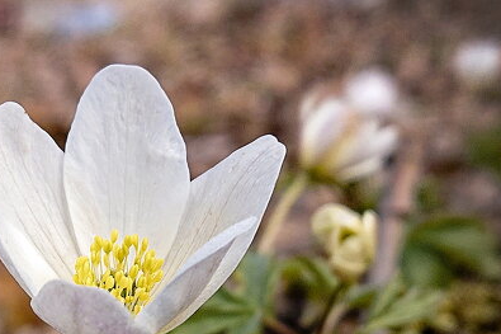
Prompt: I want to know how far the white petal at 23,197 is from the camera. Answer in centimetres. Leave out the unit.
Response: 14.3

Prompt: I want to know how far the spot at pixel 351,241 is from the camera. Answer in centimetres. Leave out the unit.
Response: 15.8

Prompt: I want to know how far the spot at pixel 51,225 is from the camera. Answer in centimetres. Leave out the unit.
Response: 14.7

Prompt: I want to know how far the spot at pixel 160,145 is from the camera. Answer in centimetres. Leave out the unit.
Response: 14.5

